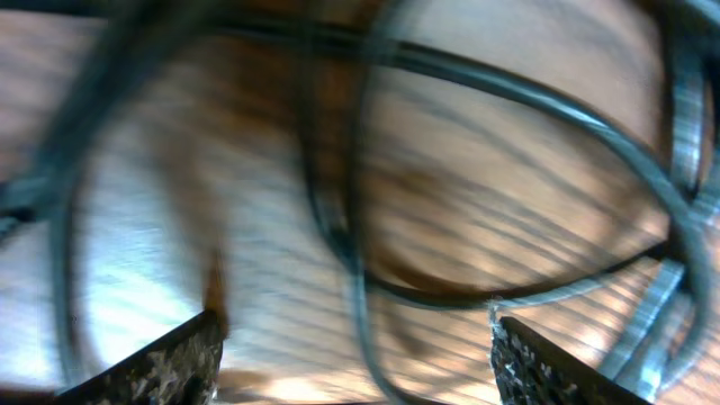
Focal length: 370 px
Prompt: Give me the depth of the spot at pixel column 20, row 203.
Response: 72 mm.

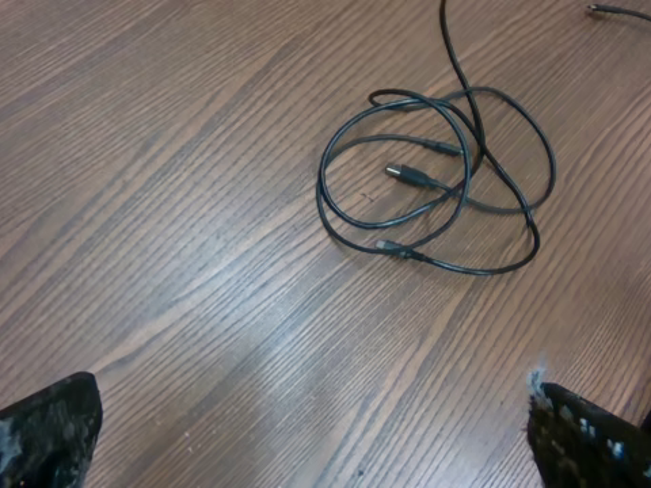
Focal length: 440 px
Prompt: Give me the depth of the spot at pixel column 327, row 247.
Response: 383 mm.

